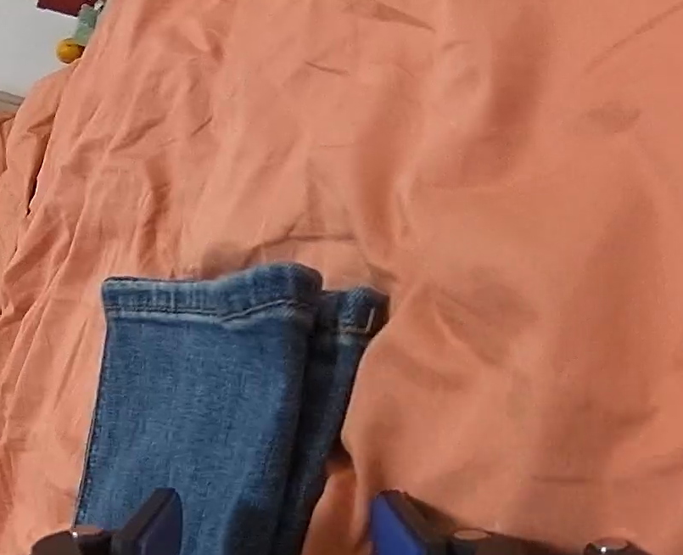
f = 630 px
nearer of the spot at [61, 19] and the spot at [16, 181]: The spot at [16, 181]
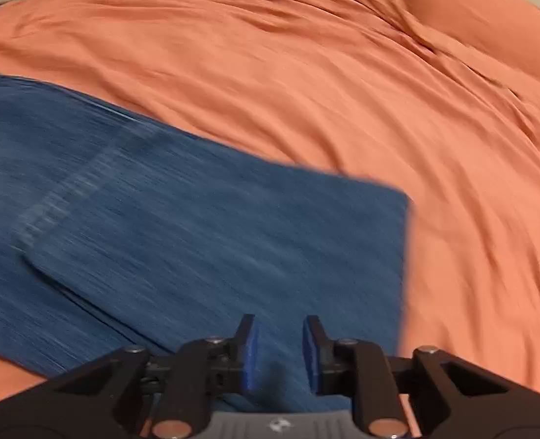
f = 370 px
nearer of the spot at [273, 149] and the spot at [466, 402]: The spot at [466, 402]
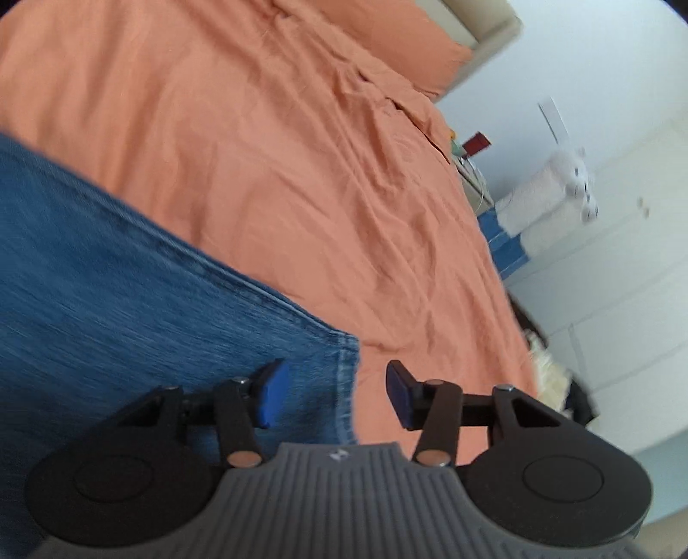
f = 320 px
nearer of the spot at [366, 204] and the spot at [200, 300]: The spot at [200, 300]
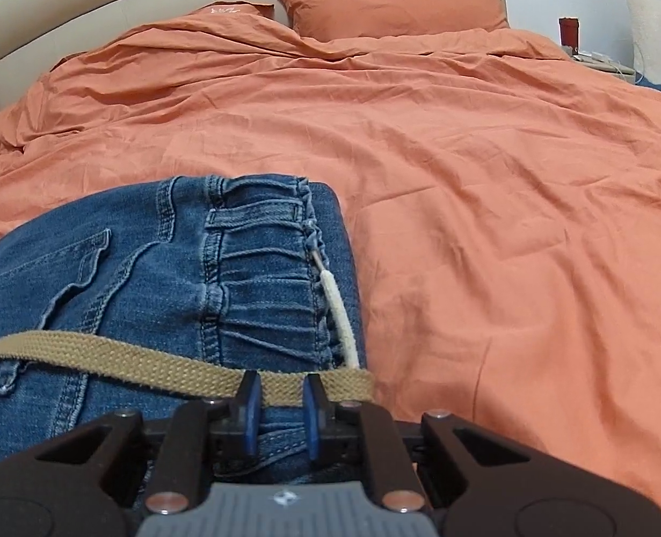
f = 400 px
nearer of the spot at [109, 96] and the spot at [496, 329]: The spot at [496, 329]
